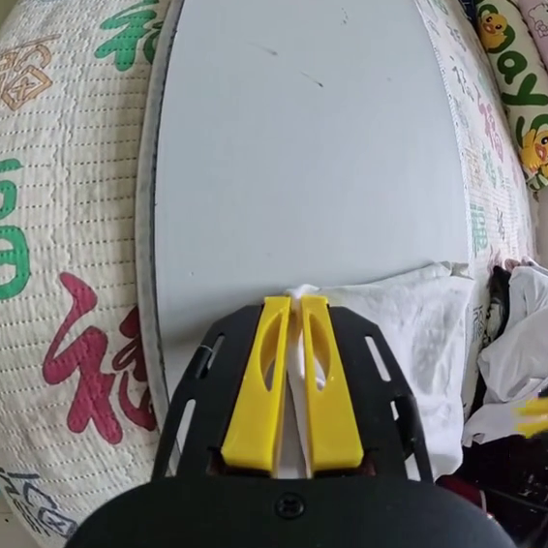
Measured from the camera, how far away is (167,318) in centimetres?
14.5

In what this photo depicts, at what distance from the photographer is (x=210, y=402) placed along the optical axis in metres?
0.073

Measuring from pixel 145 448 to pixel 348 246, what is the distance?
0.210 meters

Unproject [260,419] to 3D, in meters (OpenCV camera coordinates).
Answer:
(-0.004, 0.040, 0.068)

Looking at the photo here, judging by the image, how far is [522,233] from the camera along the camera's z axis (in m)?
0.701

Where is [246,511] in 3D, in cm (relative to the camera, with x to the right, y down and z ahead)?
(-0.7, 4.8, 4.2)

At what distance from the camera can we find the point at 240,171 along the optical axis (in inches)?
6.65

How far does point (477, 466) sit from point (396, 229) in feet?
4.548

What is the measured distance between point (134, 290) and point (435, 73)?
541 mm

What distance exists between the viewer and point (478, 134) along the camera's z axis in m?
0.451

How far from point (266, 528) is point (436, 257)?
1.085 feet

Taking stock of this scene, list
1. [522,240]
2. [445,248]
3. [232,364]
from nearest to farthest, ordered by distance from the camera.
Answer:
[232,364]
[445,248]
[522,240]

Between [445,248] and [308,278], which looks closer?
[308,278]

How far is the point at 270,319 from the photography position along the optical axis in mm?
106

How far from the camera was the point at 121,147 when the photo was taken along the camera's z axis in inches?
5.78

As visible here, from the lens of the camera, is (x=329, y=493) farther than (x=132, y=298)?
No

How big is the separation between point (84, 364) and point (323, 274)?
0.172 meters

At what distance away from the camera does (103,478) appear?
12.5 cm

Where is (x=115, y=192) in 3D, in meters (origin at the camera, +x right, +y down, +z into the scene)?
(-0.096, -0.050, 0.145)

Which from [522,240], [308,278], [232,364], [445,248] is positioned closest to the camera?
[232,364]

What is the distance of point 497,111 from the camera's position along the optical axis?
62.8 centimetres

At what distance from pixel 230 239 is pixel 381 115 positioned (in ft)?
0.698

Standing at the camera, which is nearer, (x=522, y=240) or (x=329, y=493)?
(x=329, y=493)
